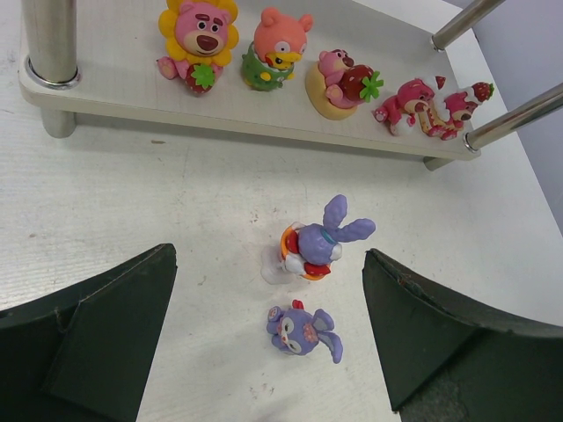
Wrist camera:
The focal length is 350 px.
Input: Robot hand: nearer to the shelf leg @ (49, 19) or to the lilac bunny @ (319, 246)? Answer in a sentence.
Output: That's the lilac bunny.
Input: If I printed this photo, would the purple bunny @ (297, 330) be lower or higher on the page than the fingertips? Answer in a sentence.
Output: The purple bunny @ (297, 330) is lower in the photo.
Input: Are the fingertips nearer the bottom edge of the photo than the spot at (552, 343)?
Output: No.
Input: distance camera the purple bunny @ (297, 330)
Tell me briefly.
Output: Around 263 mm.
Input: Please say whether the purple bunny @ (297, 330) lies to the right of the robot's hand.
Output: yes
